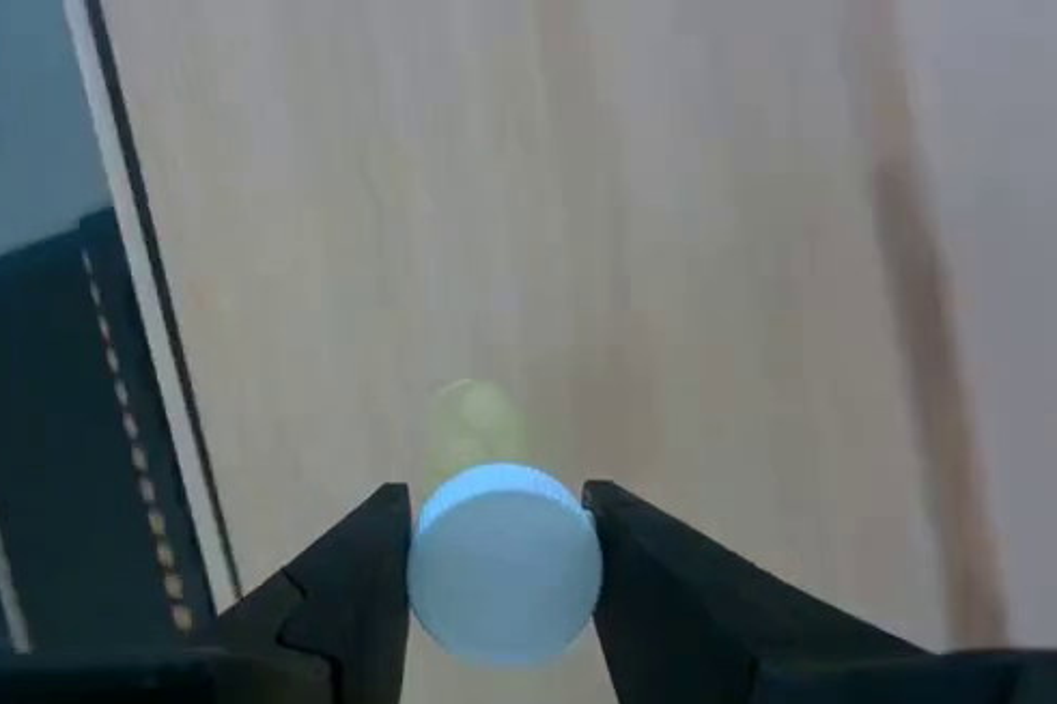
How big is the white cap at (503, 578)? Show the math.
Actual size ≈ 2.6 cm
Endpoints: (503, 463), (503, 664)
Apparent size = 664 - 463 = 201 px
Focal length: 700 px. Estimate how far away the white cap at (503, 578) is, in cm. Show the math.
Distance from the camera = focal length · actual size / apparent size = 700 · 2.6 / 201 = 9.1 cm
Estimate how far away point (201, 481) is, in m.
0.23
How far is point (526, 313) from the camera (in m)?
0.18
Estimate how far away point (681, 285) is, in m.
0.17
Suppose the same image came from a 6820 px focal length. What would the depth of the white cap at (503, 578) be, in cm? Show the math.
Distance from the camera = focal length · actual size / apparent size = 6820 · 2.6 / 201 = 88.2 cm
